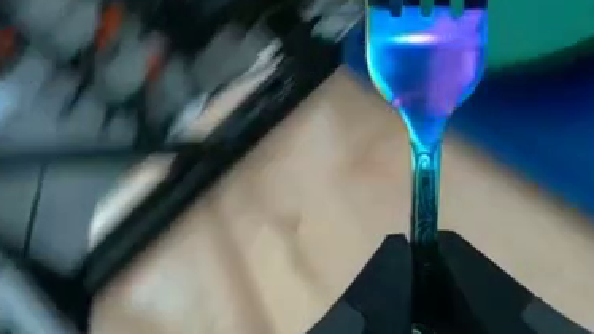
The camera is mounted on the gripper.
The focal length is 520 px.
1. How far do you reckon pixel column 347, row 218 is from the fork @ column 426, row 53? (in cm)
29.8
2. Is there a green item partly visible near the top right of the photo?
Yes, part of a green item is visible near the top right.
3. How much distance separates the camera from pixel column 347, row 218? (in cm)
38.8
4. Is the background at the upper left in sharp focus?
No, it is blurry.
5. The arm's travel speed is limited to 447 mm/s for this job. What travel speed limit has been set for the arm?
447 mm/s
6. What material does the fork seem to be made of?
The fork seems to be made of shiny metal.
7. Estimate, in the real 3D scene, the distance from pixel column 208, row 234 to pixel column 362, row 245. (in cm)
19.6
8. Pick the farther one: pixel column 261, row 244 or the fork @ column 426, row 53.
pixel column 261, row 244
